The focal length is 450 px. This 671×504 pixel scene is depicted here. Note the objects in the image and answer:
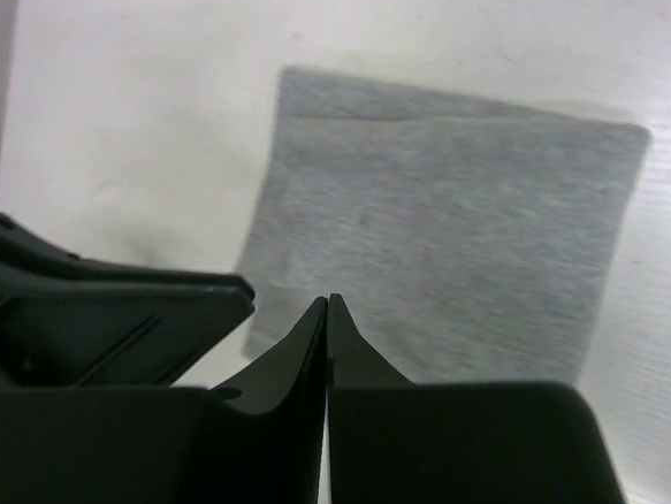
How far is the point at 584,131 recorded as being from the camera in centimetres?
19.9

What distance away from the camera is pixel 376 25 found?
0.837 feet

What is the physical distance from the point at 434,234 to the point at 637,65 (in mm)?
115

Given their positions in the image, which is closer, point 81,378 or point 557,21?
point 81,378

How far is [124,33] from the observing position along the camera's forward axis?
0.384m

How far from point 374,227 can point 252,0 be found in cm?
18.3

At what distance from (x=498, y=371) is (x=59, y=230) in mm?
419

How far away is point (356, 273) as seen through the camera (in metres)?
0.261

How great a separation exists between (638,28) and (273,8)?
0.696 feet

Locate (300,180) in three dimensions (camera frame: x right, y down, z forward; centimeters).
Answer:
(-2.1, -4.5, 28.3)

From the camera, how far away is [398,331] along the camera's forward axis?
0.810 ft

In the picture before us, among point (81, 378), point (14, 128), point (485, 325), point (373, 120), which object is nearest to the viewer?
point (81, 378)

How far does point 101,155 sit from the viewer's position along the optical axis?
401 mm

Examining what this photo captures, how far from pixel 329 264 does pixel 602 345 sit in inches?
5.77

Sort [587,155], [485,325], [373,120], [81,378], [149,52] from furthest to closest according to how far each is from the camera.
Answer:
[149,52] > [373,120] > [485,325] > [587,155] > [81,378]

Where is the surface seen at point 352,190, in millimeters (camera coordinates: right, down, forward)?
(10, -36, 263)

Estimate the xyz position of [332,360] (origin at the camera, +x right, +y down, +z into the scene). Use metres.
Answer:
(-0.001, 0.022, 0.090)

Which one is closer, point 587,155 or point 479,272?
point 587,155

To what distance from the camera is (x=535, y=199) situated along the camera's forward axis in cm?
21.0

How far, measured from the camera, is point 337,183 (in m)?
0.268

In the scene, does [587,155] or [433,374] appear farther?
[433,374]

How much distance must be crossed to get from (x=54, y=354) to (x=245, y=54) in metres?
0.226

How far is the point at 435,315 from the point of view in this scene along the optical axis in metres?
0.236
